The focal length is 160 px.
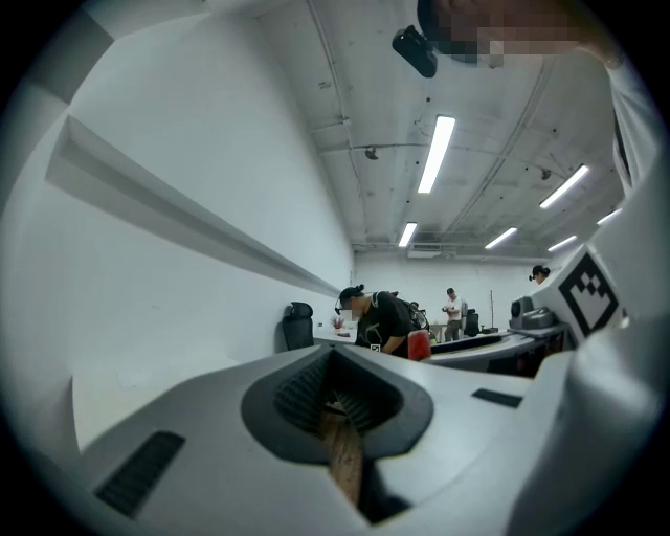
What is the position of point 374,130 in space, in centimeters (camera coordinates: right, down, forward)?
(49.2, -174.0, 158.2)

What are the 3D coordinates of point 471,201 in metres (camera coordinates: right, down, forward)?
(2.952, -1.447, 2.633)

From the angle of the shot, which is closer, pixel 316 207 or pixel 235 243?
pixel 235 243

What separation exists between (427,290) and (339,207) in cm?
367.3

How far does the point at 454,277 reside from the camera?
4416 mm

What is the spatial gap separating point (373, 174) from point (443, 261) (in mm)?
3904

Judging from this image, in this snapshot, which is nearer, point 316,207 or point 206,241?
point 206,241

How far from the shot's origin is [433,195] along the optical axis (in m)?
2.74

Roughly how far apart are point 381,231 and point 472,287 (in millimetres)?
3659

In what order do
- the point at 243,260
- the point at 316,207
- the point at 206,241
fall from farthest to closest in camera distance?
1. the point at 316,207
2. the point at 243,260
3. the point at 206,241

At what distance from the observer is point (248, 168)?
2.407 ft

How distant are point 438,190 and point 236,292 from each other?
3559 millimetres

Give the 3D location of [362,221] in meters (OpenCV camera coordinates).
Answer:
(0.642, -1.092, 3.556)

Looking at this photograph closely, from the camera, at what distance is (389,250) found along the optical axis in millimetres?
4986

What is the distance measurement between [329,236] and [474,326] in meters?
5.02

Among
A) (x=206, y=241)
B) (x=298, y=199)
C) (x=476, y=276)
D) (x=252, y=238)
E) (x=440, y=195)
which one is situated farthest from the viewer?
(x=476, y=276)

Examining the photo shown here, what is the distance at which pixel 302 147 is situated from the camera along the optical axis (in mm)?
1352

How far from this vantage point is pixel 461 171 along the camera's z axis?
6.719ft

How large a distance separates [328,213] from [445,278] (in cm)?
440.4

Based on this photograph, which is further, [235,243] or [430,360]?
[235,243]

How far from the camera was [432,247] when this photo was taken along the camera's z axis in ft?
14.13

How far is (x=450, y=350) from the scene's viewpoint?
15.4 centimetres

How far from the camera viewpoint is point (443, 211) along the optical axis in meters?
3.20
